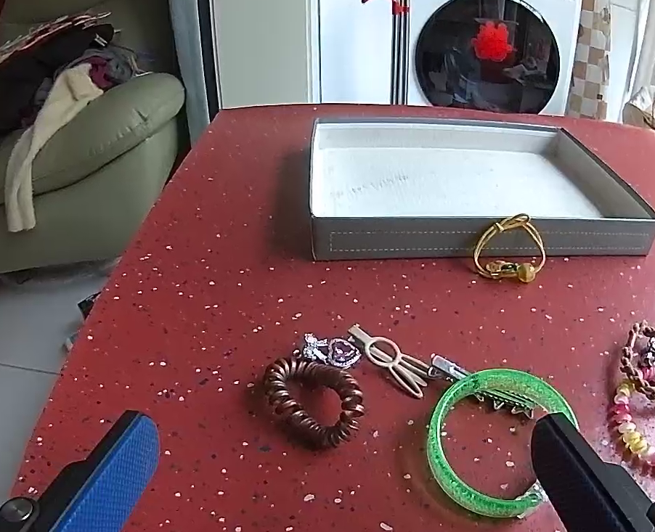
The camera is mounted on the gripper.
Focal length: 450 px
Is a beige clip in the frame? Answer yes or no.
yes
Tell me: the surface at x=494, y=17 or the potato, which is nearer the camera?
not in view
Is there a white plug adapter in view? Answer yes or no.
no
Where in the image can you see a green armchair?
x=63, y=154
